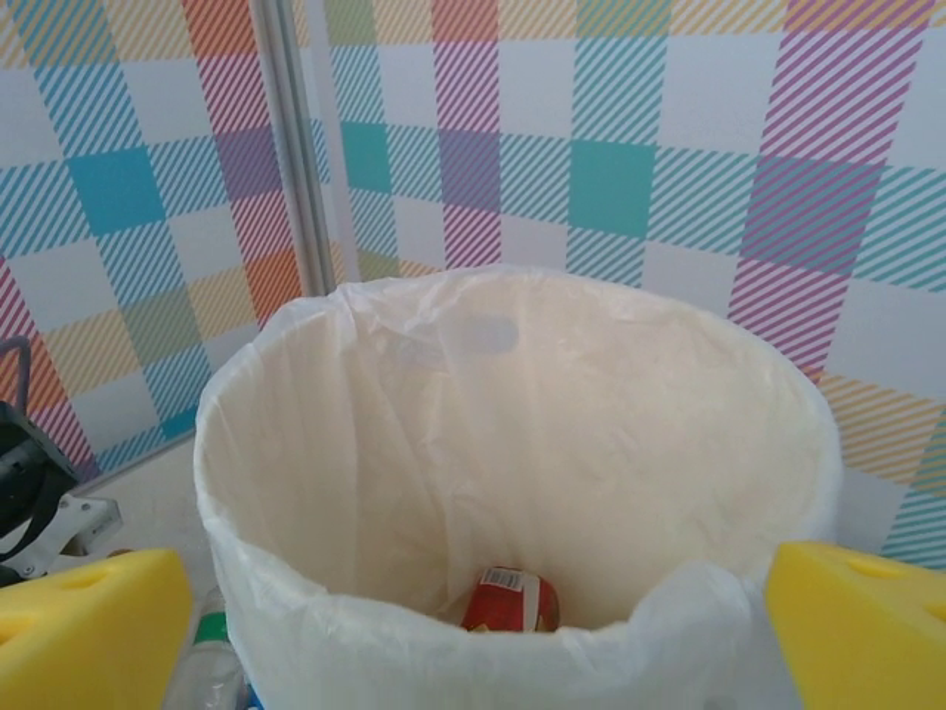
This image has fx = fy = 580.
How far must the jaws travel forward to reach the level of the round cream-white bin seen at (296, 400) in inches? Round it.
8 in.

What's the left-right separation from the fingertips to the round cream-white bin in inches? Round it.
4 in left.

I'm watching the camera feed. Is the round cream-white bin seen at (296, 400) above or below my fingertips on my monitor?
Above.

